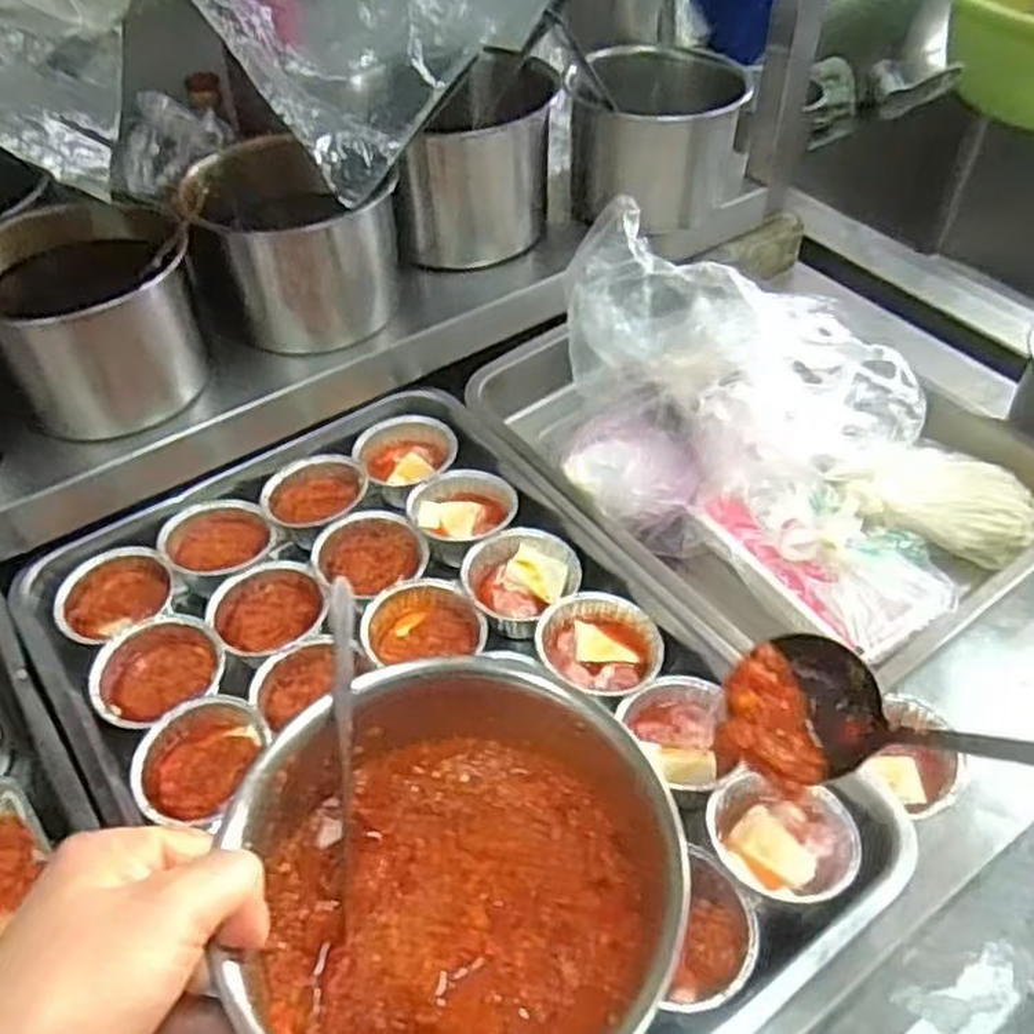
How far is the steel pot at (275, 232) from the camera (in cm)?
69.2
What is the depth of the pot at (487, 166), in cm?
75.3
